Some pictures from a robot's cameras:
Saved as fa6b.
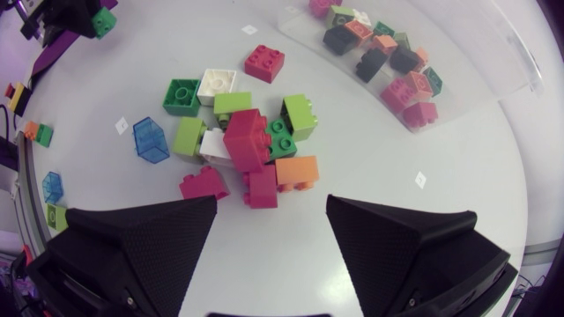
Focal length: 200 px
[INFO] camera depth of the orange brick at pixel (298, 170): 14.6 centimeters
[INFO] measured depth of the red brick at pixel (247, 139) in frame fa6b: 12.0 centimeters
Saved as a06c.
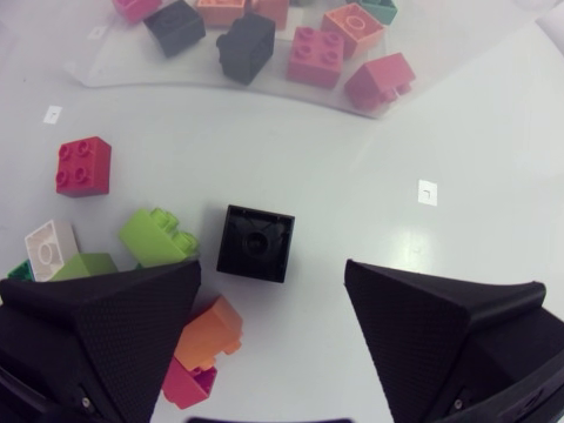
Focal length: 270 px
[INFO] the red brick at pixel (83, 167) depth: 11.7 centimeters
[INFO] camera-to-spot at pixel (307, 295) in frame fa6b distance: 14.3 centimeters
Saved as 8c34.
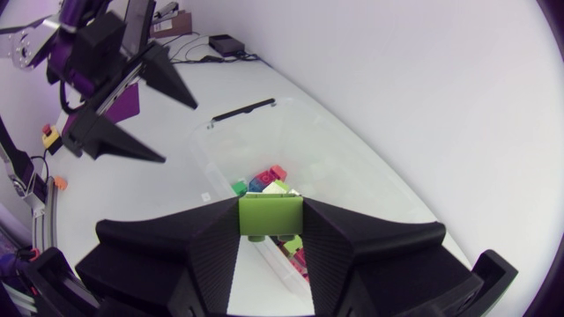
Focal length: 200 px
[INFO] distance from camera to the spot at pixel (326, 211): 7.0 centimeters
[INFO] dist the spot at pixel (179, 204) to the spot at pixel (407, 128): 56.4 centimeters
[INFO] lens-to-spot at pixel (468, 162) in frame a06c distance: 16.3 centimeters
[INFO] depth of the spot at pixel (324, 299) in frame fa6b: 14.2 centimeters
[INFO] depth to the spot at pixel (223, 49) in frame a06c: 10.7 centimeters
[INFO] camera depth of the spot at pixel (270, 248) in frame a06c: 12.4 centimeters
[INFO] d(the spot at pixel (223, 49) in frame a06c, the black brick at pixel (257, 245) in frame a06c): 9.5 centimeters
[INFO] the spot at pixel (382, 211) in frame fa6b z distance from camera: 6.1 centimeters
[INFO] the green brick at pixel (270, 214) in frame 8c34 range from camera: 8.6 centimeters
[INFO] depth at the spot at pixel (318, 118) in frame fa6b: 19.6 centimeters
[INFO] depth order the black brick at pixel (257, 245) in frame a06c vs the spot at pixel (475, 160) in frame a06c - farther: The spot at pixel (475, 160) in frame a06c
